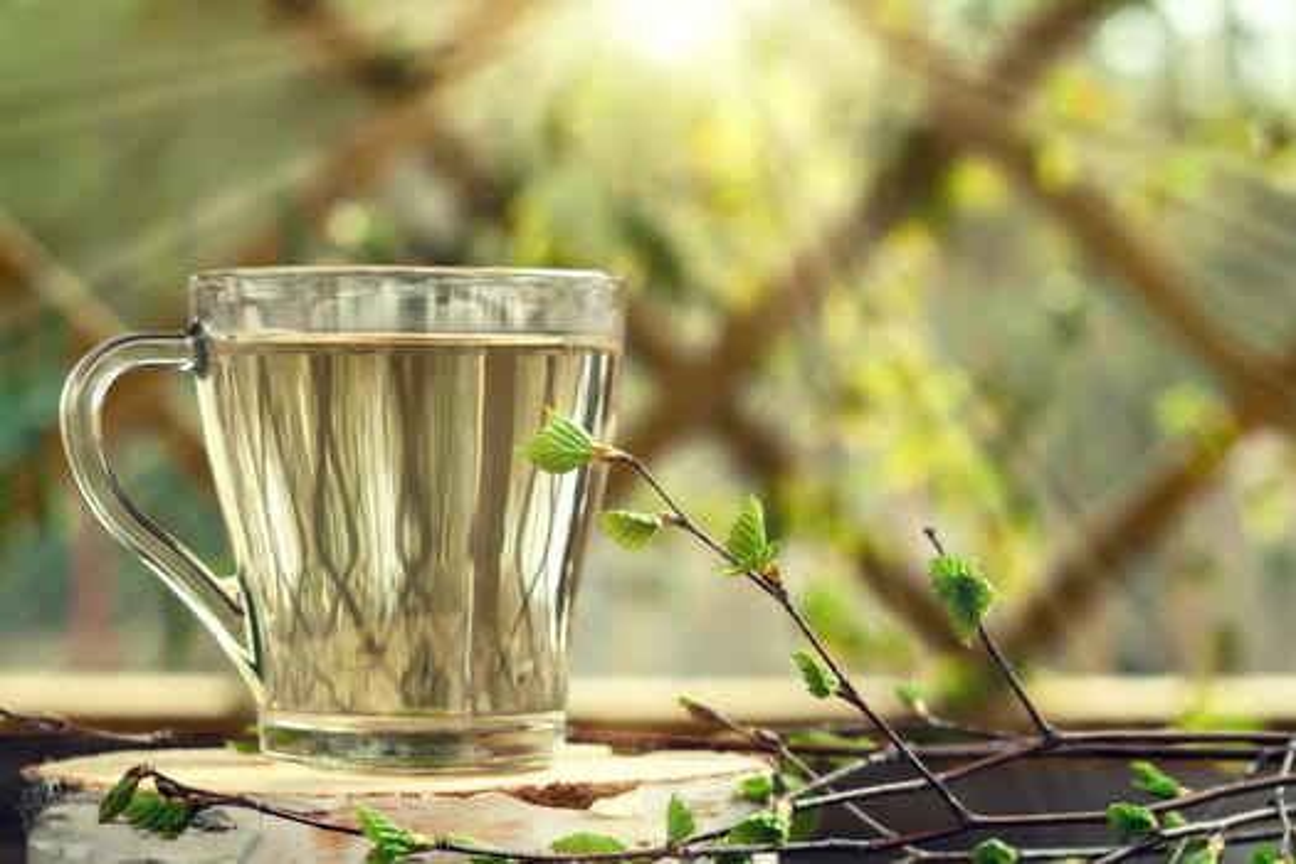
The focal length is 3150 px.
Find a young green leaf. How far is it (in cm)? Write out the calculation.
Location: (961, 593)
Edge pixels: (949, 556), (976, 635)
Span in pixels = sqrt((976 - 949)^2 + (635 - 556)^2) = 83 px
True span: about 1.5 cm
Depth = focal length * true span / span in pixels = 3150 * 1.5 / 83 = 56.9 cm
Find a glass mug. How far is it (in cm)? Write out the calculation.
Location: (383, 499)
Edge pixels: (319, 267), (452, 766)
Span in pixels = sqrt((452 - 319)^2 + (766 - 267)^2) = 516 px
True span: about 10.5 cm
Depth = focal length * true span / span in pixels = 3150 * 10.5 / 516 = 64.1 cm
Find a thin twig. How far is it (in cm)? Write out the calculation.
Location: (1003, 662)
Edge pixels: (924, 529), (1047, 736)
Span in pixels = sqrt((1047 - 924)^2 + (736 - 529)^2) = 241 px
True span: about 4.7 cm
Depth = focal length * true span / span in pixels = 3150 * 4.7 / 241 = 61.4 cm
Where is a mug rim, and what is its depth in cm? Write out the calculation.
Location: (408, 270)
Edge pixels: (196, 275), (620, 280)
Span in pixels = sqrt((620 - 196)^2 + (280 - 275)^2) = 424 px
True span: about 8.5 cm
Depth = focal length * true span / span in pixels = 3150 * 8.5 / 424 = 63.1 cm
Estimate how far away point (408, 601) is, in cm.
63.6
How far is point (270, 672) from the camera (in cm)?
66.1
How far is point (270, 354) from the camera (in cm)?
64.0
